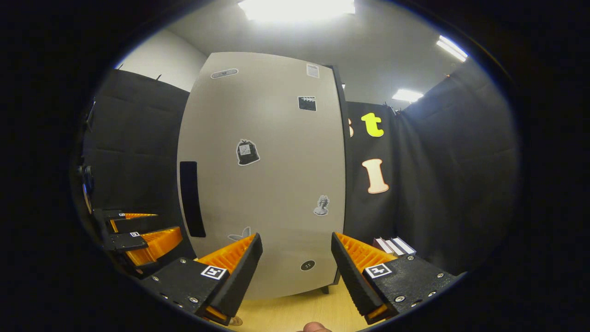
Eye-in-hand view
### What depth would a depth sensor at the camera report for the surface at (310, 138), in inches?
11.8

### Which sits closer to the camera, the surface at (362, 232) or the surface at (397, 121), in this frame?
surface at (362, 232)

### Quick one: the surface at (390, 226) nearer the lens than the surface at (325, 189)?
Nope

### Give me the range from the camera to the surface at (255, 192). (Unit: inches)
10.0

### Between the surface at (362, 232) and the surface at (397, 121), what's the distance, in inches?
42.9

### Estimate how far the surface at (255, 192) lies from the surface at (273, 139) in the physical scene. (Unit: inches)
4.6

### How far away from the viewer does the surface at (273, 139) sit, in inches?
10.6

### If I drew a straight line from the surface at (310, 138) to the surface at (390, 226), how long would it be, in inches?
39.2

